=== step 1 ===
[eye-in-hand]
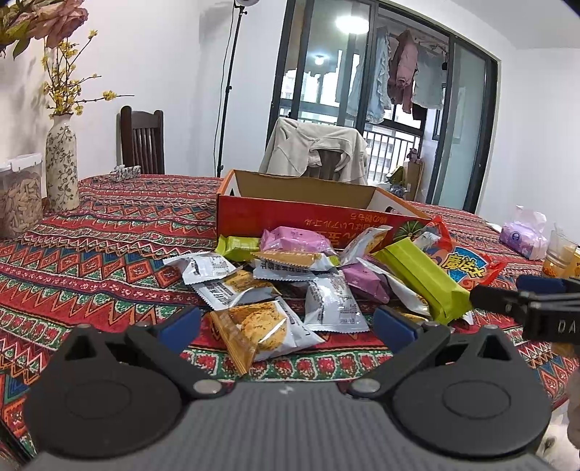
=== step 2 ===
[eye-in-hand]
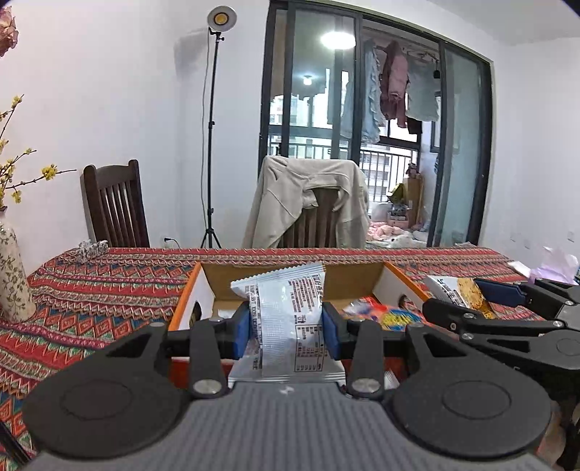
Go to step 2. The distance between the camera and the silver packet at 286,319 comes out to 13.0 centimeters.
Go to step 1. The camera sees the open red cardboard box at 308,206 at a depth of 35.3 centimeters.
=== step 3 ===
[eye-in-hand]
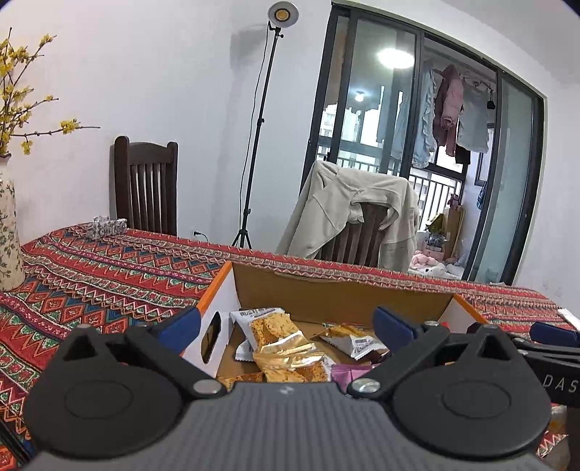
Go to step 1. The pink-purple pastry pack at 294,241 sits 29.7 centimeters from the camera.
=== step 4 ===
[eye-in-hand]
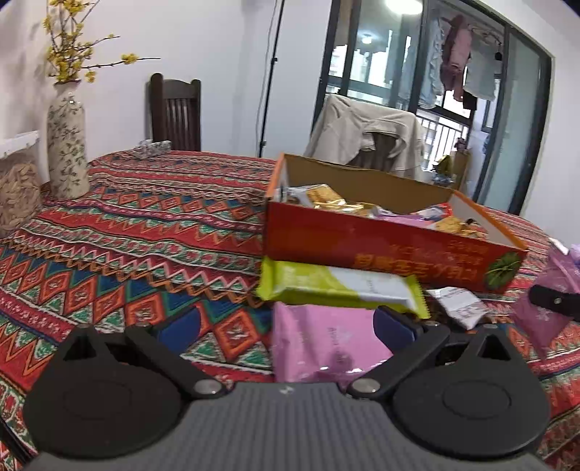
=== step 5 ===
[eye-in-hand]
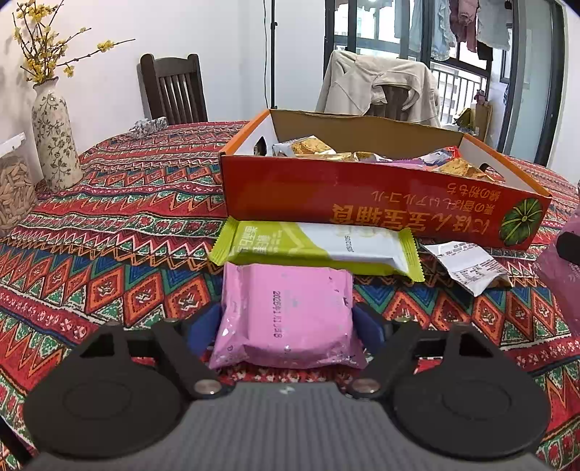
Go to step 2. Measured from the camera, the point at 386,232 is 337.5 centimeters away.
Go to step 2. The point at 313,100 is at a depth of 192.4 centimeters.
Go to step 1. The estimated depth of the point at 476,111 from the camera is 214.1 centimeters.
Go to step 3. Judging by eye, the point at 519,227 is 191.9 centimeters from the camera.
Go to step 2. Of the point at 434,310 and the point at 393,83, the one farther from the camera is the point at 393,83.
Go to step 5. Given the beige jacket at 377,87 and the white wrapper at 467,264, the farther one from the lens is the beige jacket.
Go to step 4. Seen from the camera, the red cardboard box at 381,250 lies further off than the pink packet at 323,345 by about 8.1 centimeters.
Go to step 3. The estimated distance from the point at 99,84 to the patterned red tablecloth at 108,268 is 48.5 centimeters.
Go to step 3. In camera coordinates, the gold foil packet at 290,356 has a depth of 22.8 centimeters.
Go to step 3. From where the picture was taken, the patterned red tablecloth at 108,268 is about 37.9 centimeters away.
